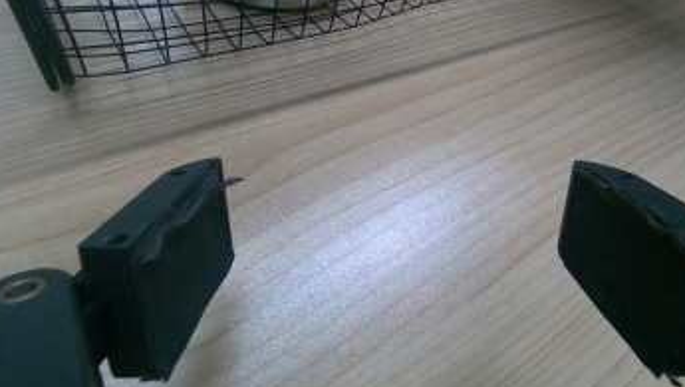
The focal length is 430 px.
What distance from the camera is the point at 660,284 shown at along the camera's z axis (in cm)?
6.8

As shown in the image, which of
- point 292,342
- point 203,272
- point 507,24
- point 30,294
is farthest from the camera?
point 507,24

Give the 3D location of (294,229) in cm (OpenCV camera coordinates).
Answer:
(-1.5, 1.1, 13.7)

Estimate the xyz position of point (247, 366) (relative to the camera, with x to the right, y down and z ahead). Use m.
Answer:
(-0.024, 0.045, 0.113)

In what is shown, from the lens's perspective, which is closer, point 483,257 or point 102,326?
point 102,326

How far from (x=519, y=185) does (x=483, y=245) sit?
0.034 meters

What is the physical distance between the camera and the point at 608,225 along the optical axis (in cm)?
8.0

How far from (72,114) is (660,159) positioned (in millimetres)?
236

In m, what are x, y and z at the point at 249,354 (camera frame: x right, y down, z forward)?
(-0.024, 0.042, 0.115)

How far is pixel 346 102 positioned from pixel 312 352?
9.7 centimetres

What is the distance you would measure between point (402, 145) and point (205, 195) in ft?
0.300

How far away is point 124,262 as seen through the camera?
2.62 inches

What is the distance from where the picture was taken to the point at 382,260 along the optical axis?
0.444 feet

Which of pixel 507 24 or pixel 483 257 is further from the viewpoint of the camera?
pixel 507 24

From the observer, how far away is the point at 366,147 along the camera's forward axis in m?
0.160

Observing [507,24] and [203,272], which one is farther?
[507,24]

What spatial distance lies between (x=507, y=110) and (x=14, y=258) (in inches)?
7.12

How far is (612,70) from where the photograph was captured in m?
0.218

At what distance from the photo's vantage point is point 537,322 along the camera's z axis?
0.131 m

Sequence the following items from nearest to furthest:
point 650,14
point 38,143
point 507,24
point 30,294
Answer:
point 30,294 < point 38,143 < point 507,24 < point 650,14

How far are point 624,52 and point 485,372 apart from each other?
0.677 ft

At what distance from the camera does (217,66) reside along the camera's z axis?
0.561 ft

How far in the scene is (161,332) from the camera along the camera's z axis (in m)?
0.073
